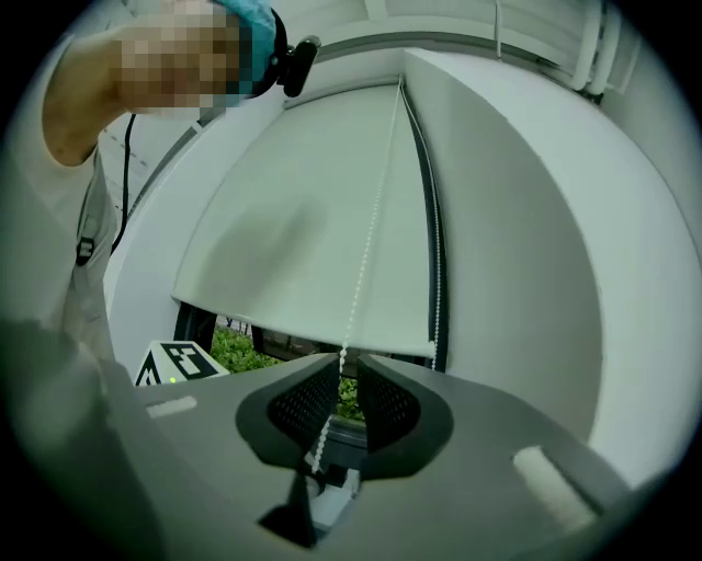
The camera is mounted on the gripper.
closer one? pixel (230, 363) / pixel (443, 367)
Pixel (443, 367)
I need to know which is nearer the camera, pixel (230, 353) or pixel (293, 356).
Pixel (293, 356)
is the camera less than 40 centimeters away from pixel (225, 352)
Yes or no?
No
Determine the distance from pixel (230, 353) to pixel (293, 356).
42.8 centimeters
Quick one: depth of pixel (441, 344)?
23.0 centimeters
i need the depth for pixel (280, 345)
64.8 centimeters
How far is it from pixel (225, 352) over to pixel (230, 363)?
9.9 centimeters
